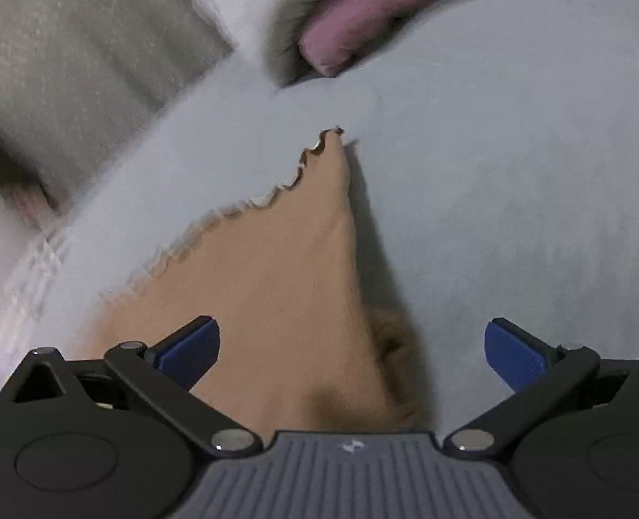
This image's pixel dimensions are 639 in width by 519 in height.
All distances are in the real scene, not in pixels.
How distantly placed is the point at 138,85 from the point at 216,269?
2.329 m

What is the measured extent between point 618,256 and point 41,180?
2853 millimetres

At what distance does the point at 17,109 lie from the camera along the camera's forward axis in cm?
202.7

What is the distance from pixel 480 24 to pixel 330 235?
0.941 feet

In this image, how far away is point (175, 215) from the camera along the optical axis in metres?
0.544

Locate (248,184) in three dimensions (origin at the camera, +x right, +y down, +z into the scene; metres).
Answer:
(-0.080, -0.082, 0.442)

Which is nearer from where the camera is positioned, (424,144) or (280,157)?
(424,144)

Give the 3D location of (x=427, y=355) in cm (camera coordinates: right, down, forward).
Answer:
(5.0, 4.6, 18.4)

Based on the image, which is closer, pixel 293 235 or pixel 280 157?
pixel 293 235

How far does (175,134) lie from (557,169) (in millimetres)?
937

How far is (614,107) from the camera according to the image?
18.5 cm

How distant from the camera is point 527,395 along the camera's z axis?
0.223 feet

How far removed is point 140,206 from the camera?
0.718 meters

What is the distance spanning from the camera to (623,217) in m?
0.151

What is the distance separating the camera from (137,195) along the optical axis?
80.1 centimetres

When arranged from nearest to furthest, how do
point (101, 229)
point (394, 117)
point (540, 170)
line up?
1. point (540, 170)
2. point (394, 117)
3. point (101, 229)

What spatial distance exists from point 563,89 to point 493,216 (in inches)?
4.54

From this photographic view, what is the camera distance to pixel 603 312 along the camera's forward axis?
5.41 inches

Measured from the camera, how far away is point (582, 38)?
9.29 inches

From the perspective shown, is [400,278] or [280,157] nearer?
[400,278]

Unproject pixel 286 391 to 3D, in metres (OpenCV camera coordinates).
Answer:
(-0.017, 0.067, 0.201)

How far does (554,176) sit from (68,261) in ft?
3.589

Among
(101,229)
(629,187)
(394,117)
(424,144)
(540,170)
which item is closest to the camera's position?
(629,187)
